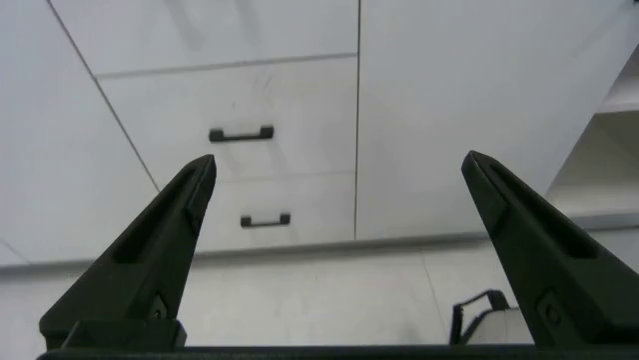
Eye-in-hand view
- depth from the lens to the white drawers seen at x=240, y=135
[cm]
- 50.8 centimetres
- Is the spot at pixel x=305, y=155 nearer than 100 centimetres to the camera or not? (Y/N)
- Y
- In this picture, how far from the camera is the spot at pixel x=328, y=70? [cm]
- 45.9 centimetres
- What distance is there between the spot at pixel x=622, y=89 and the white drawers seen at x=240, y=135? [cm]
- 62.6 centimetres
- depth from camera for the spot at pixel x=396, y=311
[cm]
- 72.2 centimetres
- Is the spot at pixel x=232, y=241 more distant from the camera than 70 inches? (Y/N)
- N
